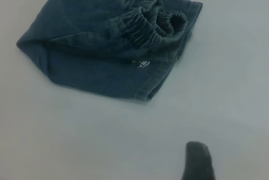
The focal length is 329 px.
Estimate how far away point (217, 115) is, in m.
0.515
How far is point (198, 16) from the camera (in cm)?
65.1
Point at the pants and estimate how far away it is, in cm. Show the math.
Position in the image: (105, 45)
Edge pixels: (42, 7), (175, 63)
Apparent span = √((175 - 42)² + (63 - 7)²) = 144 px
True span ≈ 25.7 cm
Distance from the camera = focal length × true span / apparent span = 329 × 25.7 / 144 = 58.7 cm
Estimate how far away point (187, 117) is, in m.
0.511
